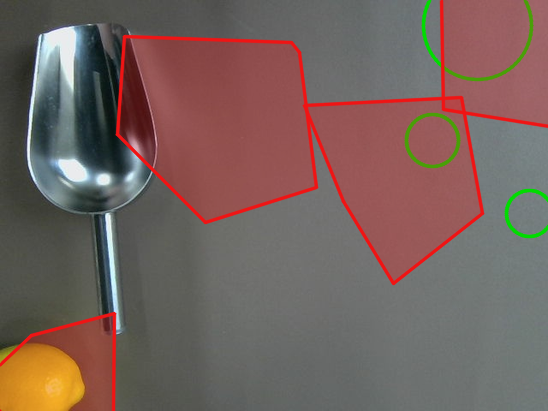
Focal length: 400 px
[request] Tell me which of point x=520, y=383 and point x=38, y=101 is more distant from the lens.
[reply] point x=520, y=383
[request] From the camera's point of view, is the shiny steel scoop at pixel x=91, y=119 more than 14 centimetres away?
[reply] yes
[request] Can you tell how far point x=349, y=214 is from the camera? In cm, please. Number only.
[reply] 34.7
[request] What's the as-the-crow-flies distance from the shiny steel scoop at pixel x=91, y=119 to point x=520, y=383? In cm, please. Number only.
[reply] 45.7
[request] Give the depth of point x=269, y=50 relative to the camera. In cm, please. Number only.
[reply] 31.8
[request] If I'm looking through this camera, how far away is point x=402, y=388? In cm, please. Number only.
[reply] 38.4
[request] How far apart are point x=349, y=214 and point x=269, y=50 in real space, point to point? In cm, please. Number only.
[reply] 15.3
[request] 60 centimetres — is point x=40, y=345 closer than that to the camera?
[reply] yes
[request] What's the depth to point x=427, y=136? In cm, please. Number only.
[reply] 33.4
